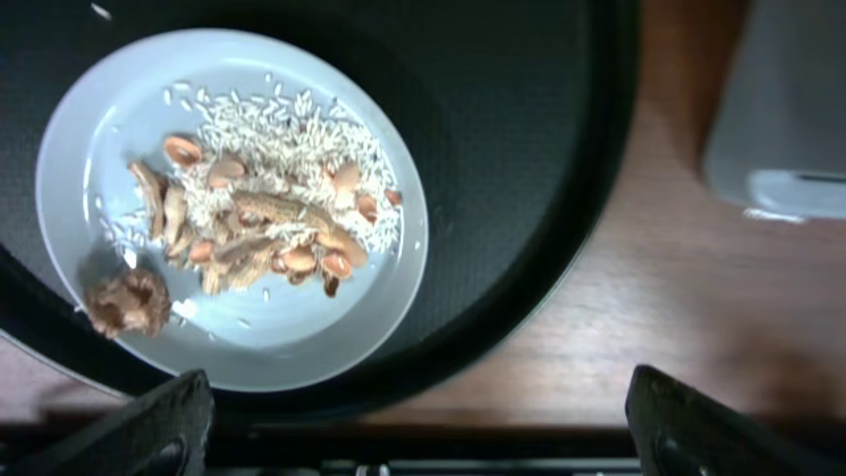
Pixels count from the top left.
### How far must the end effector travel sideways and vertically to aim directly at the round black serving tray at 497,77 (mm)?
Right 36 millimeters / up 51 millimeters.

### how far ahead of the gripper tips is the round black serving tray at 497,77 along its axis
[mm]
154 millimeters.

